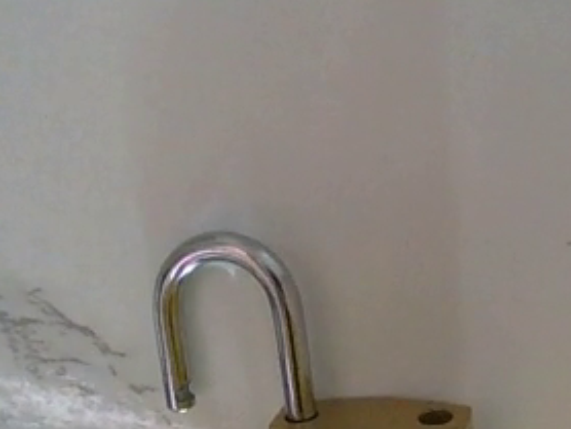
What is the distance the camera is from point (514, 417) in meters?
0.099

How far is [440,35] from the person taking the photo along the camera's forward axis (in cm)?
9.3

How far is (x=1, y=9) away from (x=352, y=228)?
0.051 m

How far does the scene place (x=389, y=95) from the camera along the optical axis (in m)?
0.095

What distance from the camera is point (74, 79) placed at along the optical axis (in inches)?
4.11

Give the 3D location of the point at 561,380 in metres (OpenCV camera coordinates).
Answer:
(0.034, 0.021, 0.097)

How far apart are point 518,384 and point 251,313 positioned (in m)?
0.035

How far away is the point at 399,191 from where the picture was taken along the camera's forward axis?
9.7 centimetres

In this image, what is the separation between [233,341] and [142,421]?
1.8 centimetres

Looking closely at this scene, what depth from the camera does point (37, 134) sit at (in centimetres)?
10.7

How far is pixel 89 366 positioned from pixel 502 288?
5.6 cm

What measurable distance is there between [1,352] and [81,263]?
0.018 m

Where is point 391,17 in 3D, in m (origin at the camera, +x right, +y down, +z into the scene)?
(0.012, -0.023, 0.094)

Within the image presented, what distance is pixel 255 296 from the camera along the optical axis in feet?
0.342

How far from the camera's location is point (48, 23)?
10.4 centimetres

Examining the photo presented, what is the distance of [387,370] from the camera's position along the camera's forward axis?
10.2cm

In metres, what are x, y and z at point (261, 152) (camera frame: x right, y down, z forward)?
(-0.003, -0.007, 0.100)
